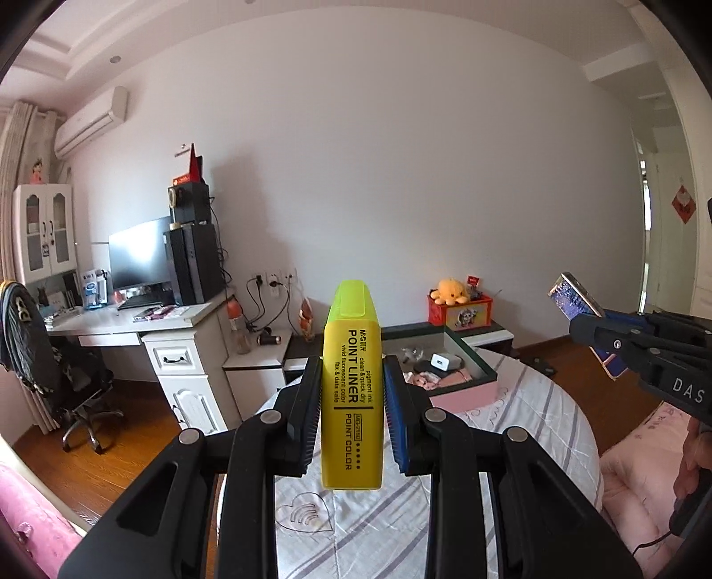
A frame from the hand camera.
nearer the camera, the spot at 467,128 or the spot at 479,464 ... The spot at 479,464
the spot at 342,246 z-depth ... 1.45 metres
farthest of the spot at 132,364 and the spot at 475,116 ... The spot at 132,364
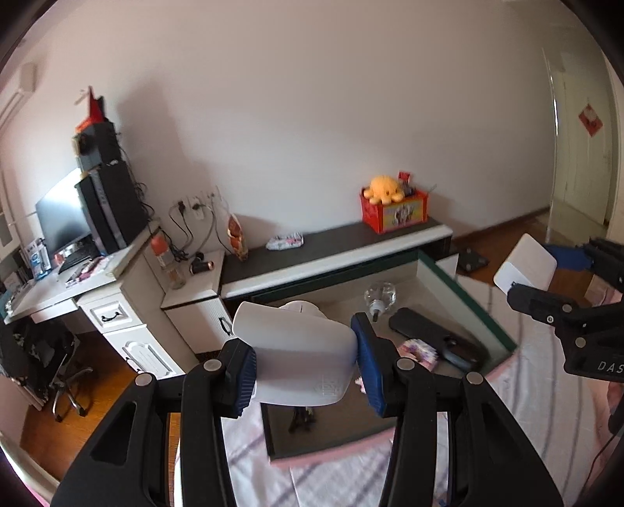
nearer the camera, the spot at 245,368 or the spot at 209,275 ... The spot at 245,368
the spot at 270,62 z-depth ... 0.87 metres
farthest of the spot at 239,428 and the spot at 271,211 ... The spot at 271,211
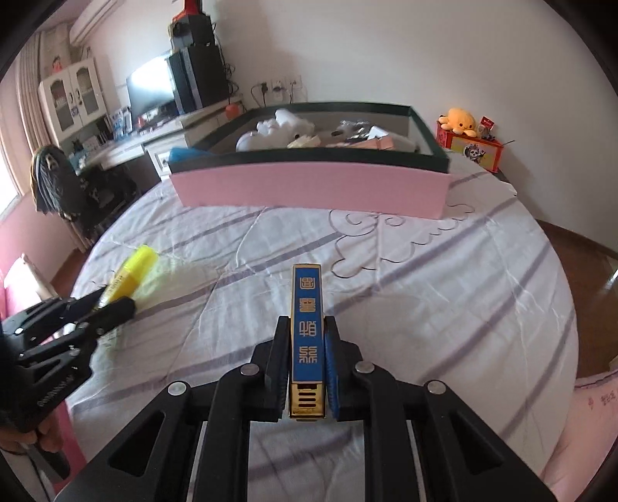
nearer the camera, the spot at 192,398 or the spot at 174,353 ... The spot at 192,398
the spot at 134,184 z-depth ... 1.45 metres
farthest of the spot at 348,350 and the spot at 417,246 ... The spot at 417,246
